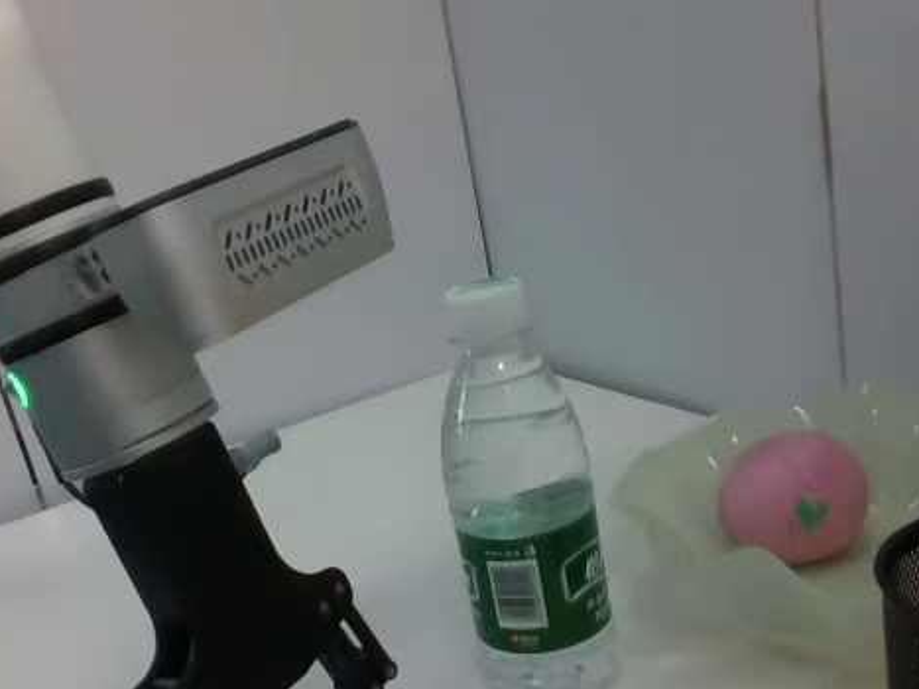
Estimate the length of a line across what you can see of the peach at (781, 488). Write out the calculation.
Real size ≈ 6.3 cm
Endpoints: (732, 468), (863, 523)
Size in the image = √((863 - 732)² + (523 - 468)²) = 142 px
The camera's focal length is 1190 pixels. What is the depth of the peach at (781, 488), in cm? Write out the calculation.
Distance = focal length · real size / size in the image = 1190 · 6.3 / 142 = 52.8 cm
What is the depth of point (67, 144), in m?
0.354
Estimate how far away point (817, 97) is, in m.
0.623
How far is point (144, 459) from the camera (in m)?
0.365
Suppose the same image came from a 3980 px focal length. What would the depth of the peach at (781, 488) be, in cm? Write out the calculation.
Distance = focal length · real size / size in the image = 3980 · 6.3 / 142 = 176.6 cm
